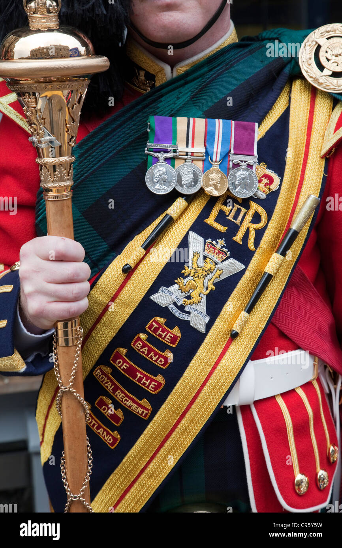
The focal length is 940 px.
<question>How wide is the gold medal at (x=215, y=180), so I know how far to open the claw in cm?</question>
<answer>3</answer>
<question>Quick one: depth of the gold medal at (x=215, y=180) in cm?</question>
<answer>97</answer>
<question>Along its longest axis, how long is the gold medal at (x=215, y=180) in cm?</question>
<answer>4</answer>
<question>Quick question, how long is the black drumstick at (x=277, y=260) in cm?</question>
<answer>17</answer>
